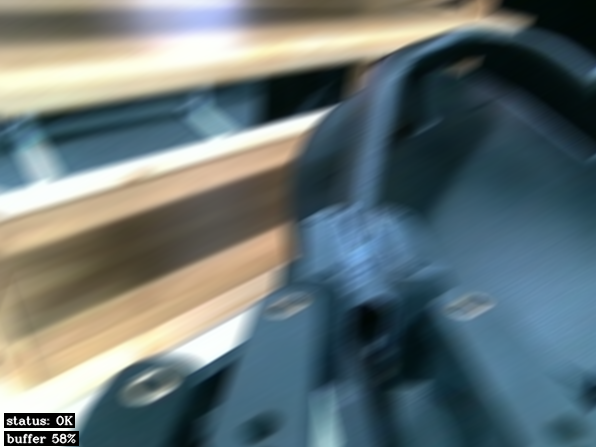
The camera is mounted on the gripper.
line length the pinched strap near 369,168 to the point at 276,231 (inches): 10.9
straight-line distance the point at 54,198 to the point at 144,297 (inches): 6.5
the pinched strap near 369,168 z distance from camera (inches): 4.6
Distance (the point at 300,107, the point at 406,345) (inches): 68.0
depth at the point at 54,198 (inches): 15.8
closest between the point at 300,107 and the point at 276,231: point at 276,231
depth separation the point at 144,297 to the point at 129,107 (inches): 72.8
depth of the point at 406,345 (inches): 3.1
